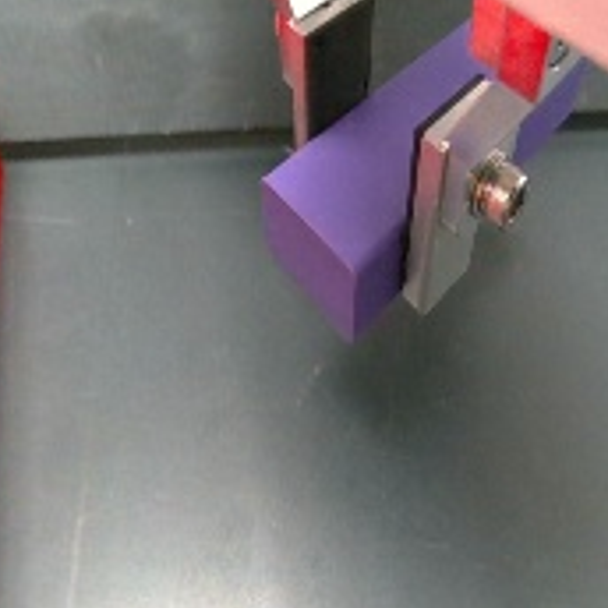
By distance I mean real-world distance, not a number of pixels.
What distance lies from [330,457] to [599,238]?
5.22 inches

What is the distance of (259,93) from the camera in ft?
0.784

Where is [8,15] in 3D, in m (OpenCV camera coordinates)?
(-0.119, -0.087, 0.234)

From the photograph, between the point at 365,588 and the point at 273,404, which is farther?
the point at 273,404

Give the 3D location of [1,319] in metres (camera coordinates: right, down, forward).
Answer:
(-0.109, 0.005, 0.208)

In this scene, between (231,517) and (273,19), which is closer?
(231,517)

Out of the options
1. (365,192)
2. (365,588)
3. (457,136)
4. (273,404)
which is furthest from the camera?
(273,404)

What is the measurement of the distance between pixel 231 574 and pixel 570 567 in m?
0.102

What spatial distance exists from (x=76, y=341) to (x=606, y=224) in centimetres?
21.1

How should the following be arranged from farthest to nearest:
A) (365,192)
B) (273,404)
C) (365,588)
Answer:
(273,404) → (365,588) → (365,192)

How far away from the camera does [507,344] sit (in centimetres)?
19.7

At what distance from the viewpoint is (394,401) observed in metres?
0.188

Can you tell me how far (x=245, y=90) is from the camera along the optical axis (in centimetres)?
23.9

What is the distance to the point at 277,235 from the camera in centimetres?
14.0

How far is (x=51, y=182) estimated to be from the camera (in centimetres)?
24.1

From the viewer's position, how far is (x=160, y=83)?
23.8 centimetres

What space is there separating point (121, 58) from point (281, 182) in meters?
0.137

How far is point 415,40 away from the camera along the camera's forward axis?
0.236m

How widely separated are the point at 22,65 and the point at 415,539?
0.208m

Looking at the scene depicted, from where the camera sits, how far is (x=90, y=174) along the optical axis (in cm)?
24.3

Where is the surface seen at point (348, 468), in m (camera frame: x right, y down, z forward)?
(0.014, 0.040, 0.176)

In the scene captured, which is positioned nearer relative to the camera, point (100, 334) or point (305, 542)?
point (305, 542)
